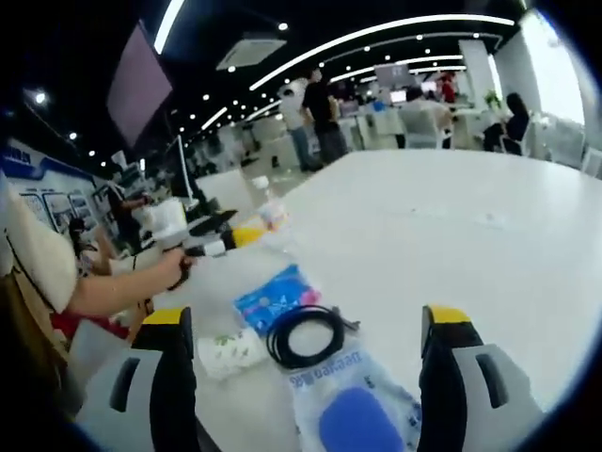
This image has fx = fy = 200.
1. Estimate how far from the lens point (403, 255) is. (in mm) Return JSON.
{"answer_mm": 324}
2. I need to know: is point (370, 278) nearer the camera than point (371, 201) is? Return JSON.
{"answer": true}
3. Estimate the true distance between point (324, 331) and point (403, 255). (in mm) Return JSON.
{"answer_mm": 191}
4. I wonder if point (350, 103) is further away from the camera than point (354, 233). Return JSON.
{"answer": true}
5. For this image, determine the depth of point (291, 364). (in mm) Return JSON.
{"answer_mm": 208}
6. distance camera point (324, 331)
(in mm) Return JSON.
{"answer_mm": 251}
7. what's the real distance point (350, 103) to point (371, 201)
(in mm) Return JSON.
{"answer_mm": 3118}
